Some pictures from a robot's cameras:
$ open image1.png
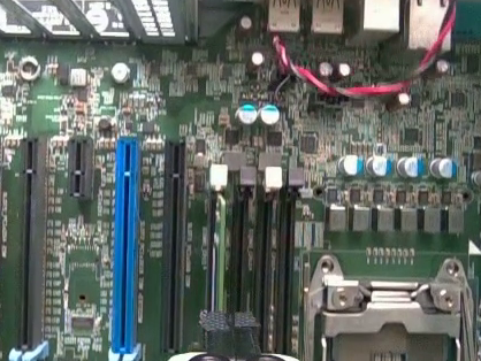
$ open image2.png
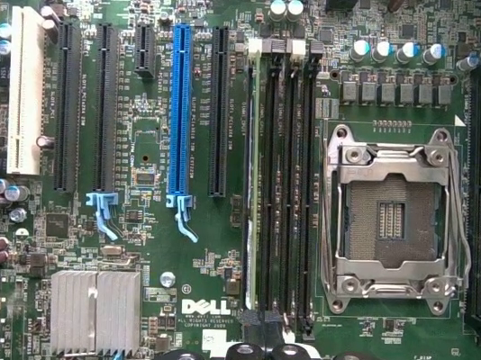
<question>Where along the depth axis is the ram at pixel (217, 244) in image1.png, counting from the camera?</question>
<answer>195mm.</answer>
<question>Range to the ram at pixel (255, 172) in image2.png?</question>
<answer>189mm.</answer>
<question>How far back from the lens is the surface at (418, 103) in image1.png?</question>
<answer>205mm.</answer>
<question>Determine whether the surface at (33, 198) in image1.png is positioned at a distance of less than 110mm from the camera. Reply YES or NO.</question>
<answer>NO.</answer>
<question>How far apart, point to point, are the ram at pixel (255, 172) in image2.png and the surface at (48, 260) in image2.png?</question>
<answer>122mm.</answer>
